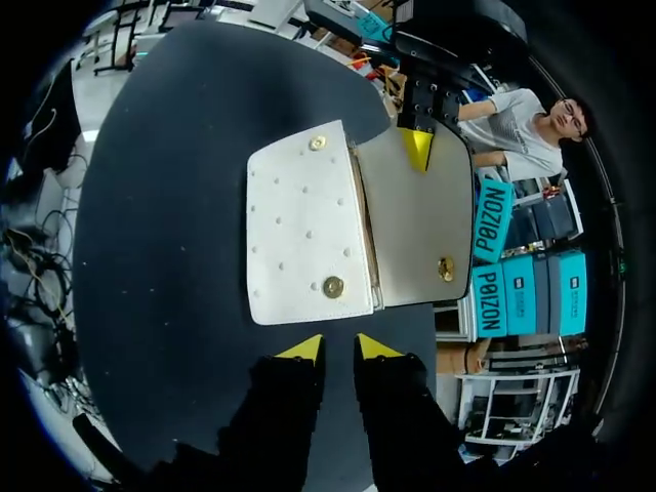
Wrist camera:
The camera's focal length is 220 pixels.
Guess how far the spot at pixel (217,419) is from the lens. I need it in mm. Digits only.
174
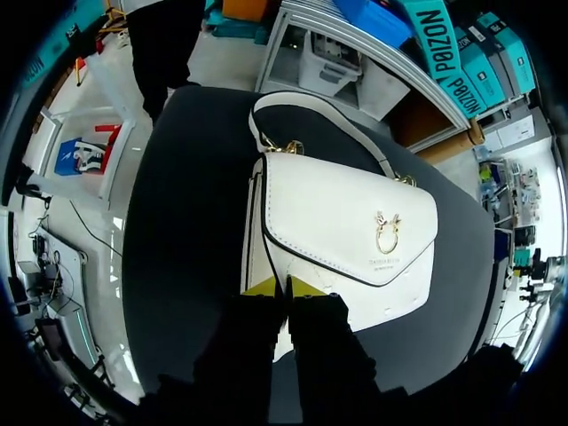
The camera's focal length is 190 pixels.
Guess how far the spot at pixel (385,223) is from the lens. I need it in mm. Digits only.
144
